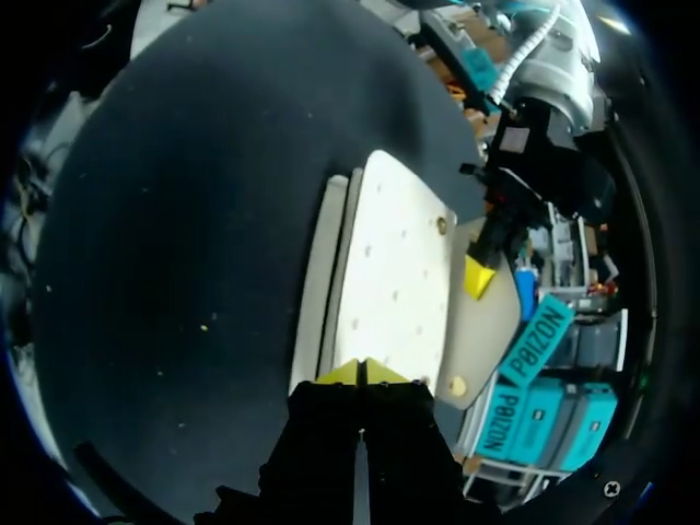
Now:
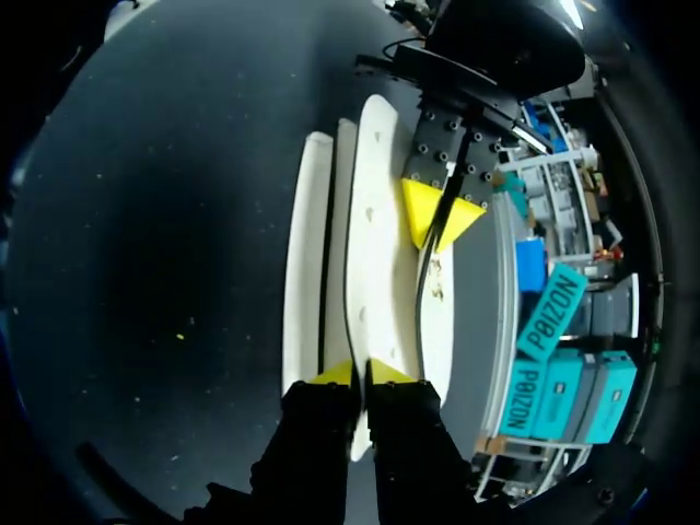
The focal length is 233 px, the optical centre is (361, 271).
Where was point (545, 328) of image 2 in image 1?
[528, 356]
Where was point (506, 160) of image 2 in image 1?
hidden
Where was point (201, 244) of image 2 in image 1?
[228, 259]
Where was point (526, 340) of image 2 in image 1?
[509, 366]
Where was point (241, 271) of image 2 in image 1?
[256, 283]
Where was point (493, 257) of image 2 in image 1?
hidden
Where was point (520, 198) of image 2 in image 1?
hidden
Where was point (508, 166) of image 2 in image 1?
hidden
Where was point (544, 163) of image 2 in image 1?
hidden
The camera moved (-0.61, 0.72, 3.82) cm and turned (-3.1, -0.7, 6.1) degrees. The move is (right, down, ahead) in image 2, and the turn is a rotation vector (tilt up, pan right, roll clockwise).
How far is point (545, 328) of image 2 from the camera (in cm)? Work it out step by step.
Same point in image 1: (528, 356)
Lens distortion: too large to triangulate
Depth by eye ~ 62.1 cm
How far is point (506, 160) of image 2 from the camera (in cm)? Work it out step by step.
Same point in image 1: hidden, so can't triangulate
Depth by eye ~ 230.3 cm
